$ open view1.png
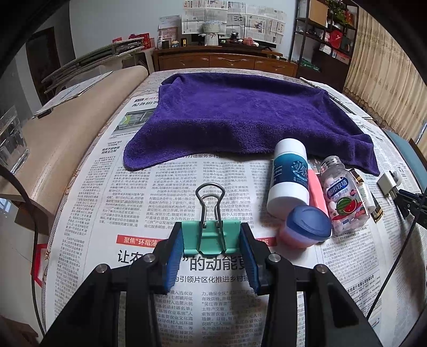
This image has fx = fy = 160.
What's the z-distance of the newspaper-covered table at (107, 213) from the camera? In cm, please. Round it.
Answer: 13 centimeters
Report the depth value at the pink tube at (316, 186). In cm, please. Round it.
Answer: 14 centimeters
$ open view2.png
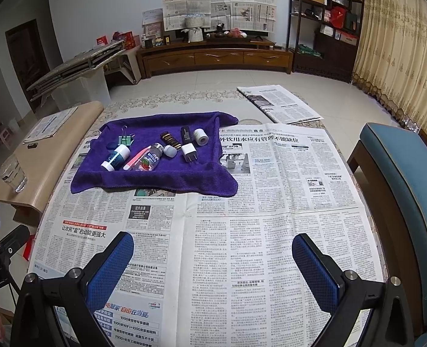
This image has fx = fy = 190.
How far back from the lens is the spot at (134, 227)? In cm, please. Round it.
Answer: 31 centimeters
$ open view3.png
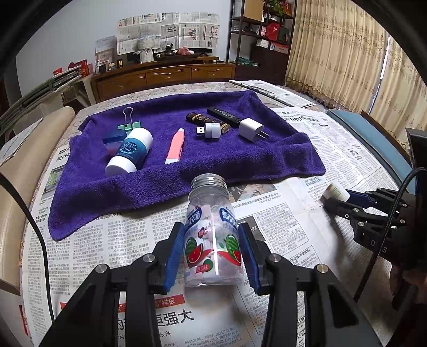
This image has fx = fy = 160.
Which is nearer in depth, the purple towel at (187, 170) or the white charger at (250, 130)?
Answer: the purple towel
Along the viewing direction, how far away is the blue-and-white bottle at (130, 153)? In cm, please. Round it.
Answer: 16 centimeters
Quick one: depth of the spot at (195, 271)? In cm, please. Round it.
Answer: 8 centimeters
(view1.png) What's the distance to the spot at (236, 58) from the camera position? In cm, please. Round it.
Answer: 152 centimeters
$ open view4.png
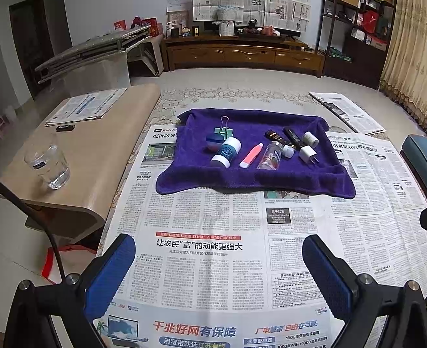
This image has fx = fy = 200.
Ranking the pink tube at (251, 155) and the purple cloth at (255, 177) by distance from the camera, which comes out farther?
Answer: the pink tube
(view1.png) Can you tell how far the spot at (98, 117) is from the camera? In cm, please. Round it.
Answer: 22 centimeters
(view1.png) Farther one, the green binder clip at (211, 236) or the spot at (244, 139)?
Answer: the spot at (244, 139)
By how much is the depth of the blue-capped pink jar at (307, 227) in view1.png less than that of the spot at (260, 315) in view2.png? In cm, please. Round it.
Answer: 11 centimeters
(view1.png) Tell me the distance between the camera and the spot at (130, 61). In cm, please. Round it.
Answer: 137 centimeters
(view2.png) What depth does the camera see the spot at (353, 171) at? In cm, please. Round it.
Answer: 87 centimeters
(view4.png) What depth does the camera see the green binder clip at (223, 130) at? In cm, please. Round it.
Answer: 45 centimeters
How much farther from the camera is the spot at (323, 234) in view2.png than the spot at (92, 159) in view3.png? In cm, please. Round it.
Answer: 8 centimeters
